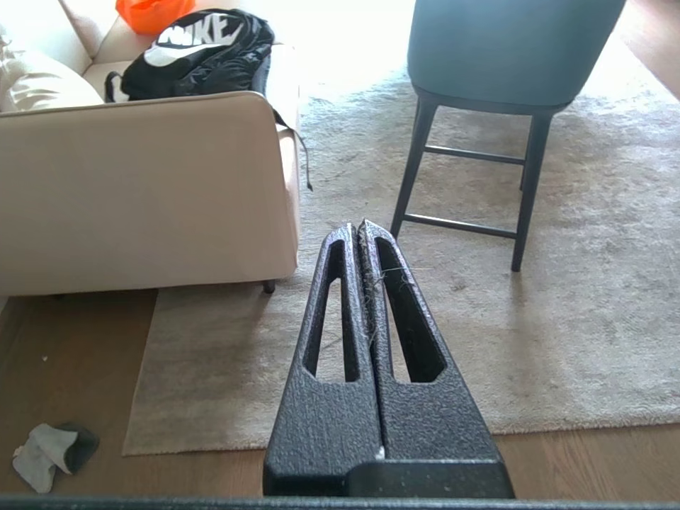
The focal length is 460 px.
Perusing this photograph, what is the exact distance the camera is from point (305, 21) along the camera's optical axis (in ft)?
7.995

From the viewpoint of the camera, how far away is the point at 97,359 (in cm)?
120.6

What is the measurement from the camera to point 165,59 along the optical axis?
3.807 feet

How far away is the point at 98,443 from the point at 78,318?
1.287 ft

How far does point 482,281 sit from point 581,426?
0.436 meters

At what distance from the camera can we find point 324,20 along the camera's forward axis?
2.430 m

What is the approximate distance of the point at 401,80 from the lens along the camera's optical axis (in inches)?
79.49

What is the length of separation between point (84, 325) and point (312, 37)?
5.809ft

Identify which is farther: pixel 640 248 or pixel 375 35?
pixel 375 35

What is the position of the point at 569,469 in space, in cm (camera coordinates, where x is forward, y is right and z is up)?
(101.3, 50.0, -46.9)

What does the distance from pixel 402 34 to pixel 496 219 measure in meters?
1.289

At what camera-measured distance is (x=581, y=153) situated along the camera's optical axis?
1.671m

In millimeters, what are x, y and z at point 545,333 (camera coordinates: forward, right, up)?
(1217, 537, -206)

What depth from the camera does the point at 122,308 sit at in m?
1.307

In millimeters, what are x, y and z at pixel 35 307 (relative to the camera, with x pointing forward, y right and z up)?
(1316, -910, -157)

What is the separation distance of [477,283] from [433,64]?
0.631 m

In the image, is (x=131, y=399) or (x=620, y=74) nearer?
(x=131, y=399)

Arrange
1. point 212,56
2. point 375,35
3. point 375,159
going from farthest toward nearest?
point 375,35 → point 375,159 → point 212,56

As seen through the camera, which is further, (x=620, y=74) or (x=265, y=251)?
(x=620, y=74)

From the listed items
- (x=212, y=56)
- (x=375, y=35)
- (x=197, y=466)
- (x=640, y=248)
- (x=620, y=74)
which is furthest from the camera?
(x=375, y=35)

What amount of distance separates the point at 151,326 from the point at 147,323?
0.073ft

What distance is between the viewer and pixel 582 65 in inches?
35.42

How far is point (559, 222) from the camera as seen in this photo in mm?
1460
